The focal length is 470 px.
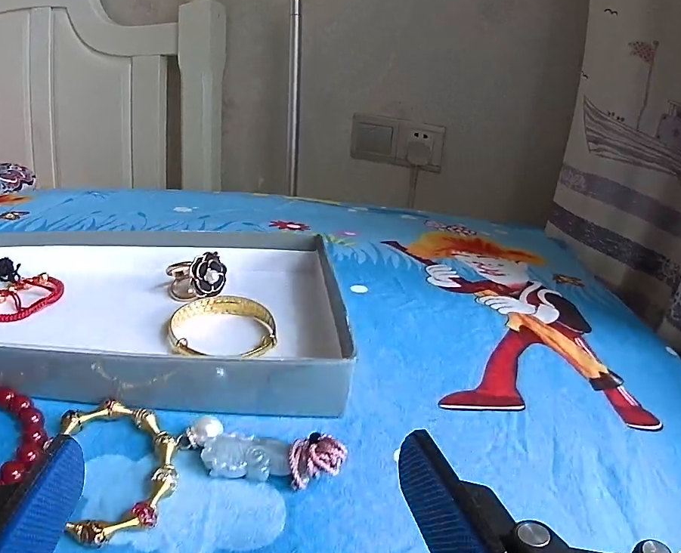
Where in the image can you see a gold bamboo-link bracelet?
(128, 474)

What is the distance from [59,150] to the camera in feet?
3.126

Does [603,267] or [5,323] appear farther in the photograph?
[603,267]

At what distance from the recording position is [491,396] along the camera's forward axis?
0.243 m

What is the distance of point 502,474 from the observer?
0.187m

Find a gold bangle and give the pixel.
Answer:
(223, 325)

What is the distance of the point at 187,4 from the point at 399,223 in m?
0.625

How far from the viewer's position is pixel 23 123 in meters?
0.945

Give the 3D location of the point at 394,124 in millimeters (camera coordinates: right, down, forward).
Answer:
(110, -289, 858)

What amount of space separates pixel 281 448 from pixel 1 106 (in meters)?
1.261

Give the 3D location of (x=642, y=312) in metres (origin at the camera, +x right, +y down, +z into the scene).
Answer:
(0.389, 0.034, 0.504)

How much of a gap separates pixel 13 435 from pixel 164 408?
0.242 ft

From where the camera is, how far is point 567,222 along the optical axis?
0.609m

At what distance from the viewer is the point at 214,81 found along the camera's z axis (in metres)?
0.846

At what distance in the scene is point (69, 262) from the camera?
31.7cm

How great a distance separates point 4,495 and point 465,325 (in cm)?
29.3

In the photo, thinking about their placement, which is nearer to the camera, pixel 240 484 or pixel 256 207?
pixel 240 484

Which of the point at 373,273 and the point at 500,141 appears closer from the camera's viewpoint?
the point at 373,273

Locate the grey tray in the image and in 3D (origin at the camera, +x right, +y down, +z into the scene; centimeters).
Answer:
(106, 375), at (-10.3, 4.4, 18.5)

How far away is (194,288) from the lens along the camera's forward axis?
29.1 cm

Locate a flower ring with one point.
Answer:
(200, 273)
